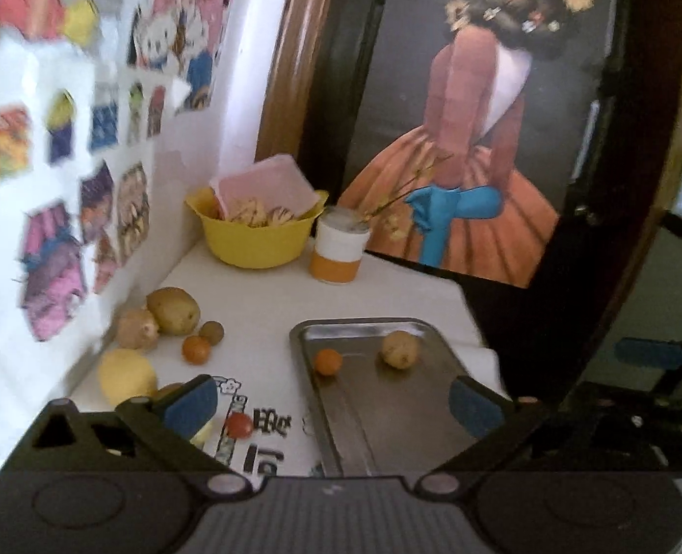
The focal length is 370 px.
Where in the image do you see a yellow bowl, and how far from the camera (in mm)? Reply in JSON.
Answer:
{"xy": [257, 239], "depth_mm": 493}

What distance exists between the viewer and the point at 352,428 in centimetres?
33.7

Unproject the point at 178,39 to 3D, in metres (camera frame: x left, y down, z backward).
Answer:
(0.191, -0.286, -0.335)

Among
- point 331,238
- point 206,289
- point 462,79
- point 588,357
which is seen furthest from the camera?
point 588,357

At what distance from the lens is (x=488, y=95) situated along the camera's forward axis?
74.4cm

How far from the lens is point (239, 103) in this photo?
0.584 m

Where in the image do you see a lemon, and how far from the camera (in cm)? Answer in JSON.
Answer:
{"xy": [127, 377], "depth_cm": 26.6}

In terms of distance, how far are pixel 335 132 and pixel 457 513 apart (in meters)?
0.850

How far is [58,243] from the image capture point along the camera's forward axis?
22.1 centimetres

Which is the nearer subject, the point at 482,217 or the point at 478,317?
the point at 482,217

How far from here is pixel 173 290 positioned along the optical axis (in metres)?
0.384

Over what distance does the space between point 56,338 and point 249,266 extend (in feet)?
1.067

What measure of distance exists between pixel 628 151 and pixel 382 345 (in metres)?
0.896

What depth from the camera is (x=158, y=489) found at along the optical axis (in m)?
0.051

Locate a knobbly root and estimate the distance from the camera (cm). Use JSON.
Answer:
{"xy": [137, 328], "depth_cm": 33.2}

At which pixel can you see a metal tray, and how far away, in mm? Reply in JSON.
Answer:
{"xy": [443, 367], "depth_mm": 438}

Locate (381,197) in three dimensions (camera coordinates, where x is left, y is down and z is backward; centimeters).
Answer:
(-10.1, -19.6, -88.1)

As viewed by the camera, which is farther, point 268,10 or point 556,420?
point 268,10

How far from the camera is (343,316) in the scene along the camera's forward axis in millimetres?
505

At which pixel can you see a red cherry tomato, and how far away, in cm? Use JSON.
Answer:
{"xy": [238, 426], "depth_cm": 29.0}

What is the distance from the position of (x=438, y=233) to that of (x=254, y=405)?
0.713m

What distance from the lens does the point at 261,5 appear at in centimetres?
49.9

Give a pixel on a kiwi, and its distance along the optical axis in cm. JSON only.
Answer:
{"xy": [211, 332], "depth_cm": 38.5}
